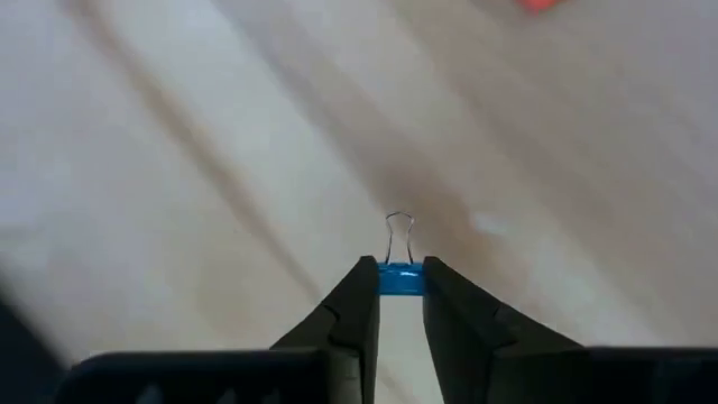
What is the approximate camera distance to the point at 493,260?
0.421 feet

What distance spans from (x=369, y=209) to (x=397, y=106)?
38 millimetres

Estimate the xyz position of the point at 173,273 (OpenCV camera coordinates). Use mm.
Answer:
(-82, 29, 157)

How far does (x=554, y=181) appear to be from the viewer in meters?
0.120

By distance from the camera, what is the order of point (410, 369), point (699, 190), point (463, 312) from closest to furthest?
point (463, 312), point (699, 190), point (410, 369)

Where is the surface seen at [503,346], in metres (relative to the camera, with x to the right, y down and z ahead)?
(0.023, 0.023, 0.058)

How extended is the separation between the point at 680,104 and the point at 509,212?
59 millimetres

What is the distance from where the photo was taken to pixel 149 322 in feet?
0.541

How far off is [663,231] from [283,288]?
5.34 inches

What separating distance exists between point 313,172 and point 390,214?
33 mm

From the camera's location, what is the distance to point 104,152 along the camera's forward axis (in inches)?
6.06

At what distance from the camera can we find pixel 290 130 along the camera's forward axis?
13.5cm

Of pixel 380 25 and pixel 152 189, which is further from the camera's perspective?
pixel 152 189

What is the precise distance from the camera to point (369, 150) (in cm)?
13.1

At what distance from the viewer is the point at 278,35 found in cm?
13.0

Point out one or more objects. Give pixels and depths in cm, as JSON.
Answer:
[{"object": "small blue binder clip", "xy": [401, 278], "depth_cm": 10.1}]

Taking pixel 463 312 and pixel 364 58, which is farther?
pixel 364 58

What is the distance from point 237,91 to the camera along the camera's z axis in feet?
0.449
